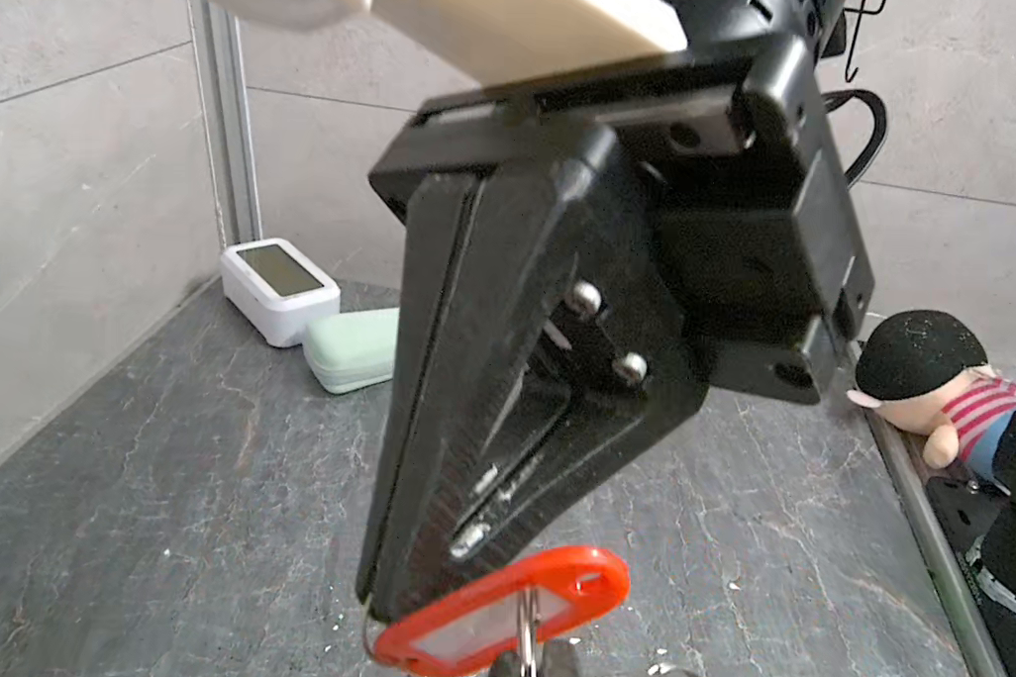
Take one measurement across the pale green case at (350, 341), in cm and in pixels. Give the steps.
Real size ≈ 6.8 cm
Edge pixels: (348, 313), (355, 388)
Apparent size = √((355 − 348)² + (388 − 313)²) = 75 px
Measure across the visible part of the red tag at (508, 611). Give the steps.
Real size ≈ 4.8 cm
Edge pixels: (387, 664), (622, 562)
Apparent size = √((622 − 387)² + (664 − 562)²) = 256 px
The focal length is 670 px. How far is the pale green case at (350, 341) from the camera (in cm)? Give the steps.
Depth = focal length × real size ÷ apparent size = 670 × 6.8 ÷ 75 = 60.7 cm
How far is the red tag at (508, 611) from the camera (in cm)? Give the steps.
Depth = focal length × real size ÷ apparent size = 670 × 4.8 ÷ 256 = 12.6 cm
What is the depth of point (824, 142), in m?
0.113
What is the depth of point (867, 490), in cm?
57.0
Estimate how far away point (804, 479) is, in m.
0.572
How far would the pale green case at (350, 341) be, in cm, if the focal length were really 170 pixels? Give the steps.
Depth = focal length × real size ÷ apparent size = 170 × 6.8 ÷ 75 = 15.4 cm
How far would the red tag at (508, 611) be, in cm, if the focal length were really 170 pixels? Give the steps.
Depth = focal length × real size ÷ apparent size = 170 × 4.8 ÷ 256 = 3.2 cm
